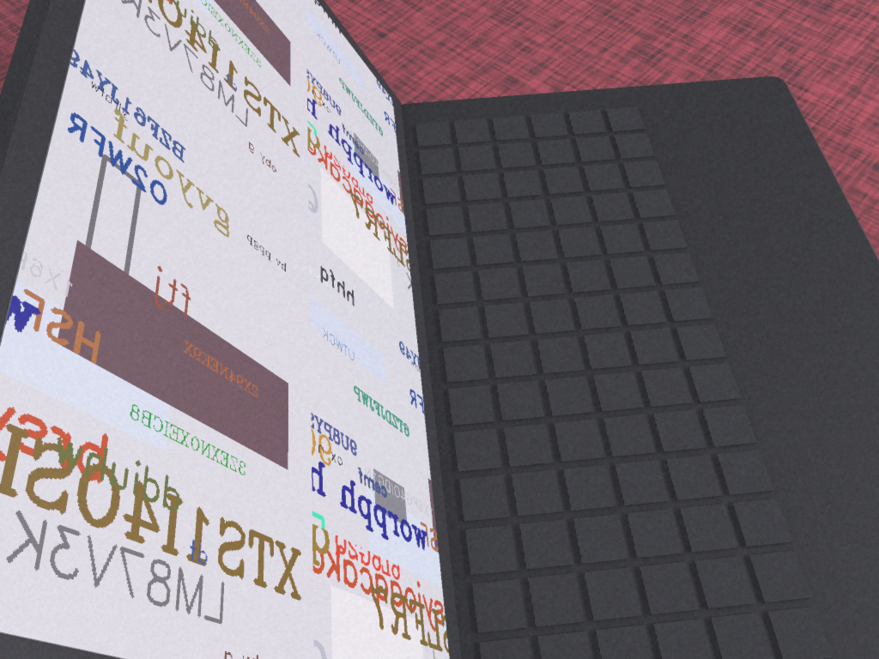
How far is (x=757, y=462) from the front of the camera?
298 millimetres

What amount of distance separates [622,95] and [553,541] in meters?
0.239

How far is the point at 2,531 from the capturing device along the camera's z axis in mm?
133

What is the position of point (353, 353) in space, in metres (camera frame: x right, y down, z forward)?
(-0.028, 0.008, 0.268)

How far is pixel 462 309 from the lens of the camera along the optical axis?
339mm

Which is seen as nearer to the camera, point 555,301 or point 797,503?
point 797,503

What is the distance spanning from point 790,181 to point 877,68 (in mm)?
123

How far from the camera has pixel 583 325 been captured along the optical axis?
334mm

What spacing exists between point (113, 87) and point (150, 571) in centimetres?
11.7

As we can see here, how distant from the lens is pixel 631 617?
0.880 ft

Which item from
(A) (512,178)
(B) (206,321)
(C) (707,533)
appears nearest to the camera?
(B) (206,321)

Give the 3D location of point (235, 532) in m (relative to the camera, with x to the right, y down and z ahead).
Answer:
(-0.046, 0.046, 0.184)

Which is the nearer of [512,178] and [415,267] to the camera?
[415,267]

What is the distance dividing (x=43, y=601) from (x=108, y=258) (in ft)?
0.244

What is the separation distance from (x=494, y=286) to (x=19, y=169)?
8.32 inches

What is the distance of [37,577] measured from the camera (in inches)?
5.33

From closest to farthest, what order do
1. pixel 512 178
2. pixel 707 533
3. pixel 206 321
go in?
pixel 206 321, pixel 707 533, pixel 512 178

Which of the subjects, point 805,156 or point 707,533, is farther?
point 805,156

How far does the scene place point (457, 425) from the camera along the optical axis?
309mm

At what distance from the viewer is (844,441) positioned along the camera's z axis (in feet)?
0.996

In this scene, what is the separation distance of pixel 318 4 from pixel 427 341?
0.507 ft

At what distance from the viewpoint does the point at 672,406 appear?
31.3 cm

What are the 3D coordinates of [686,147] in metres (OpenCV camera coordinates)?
(0.118, -0.088, 0.394)
